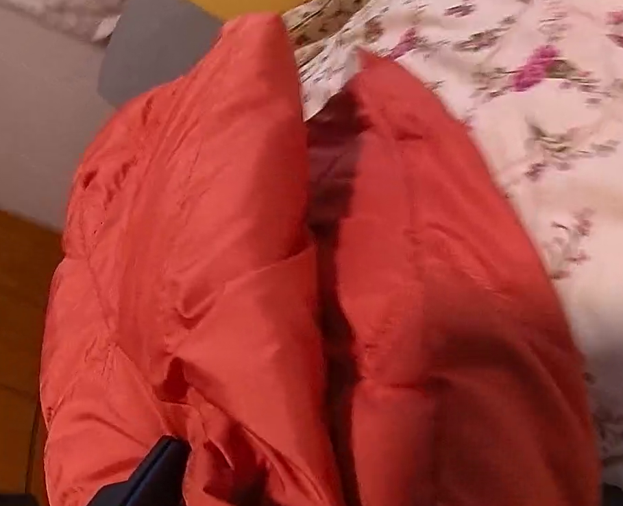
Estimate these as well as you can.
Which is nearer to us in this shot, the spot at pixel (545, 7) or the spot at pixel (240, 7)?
The spot at pixel (545, 7).
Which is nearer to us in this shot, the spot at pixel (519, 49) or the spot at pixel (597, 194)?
The spot at pixel (597, 194).
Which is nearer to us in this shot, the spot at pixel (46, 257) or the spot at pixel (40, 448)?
The spot at pixel (40, 448).
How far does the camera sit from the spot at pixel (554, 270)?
11.9 centimeters.
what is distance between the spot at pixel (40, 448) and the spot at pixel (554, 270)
166.0 centimeters.
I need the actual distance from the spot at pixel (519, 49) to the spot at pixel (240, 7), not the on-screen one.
84.6 centimeters.
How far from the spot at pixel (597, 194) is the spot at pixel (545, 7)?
12.7 centimeters.
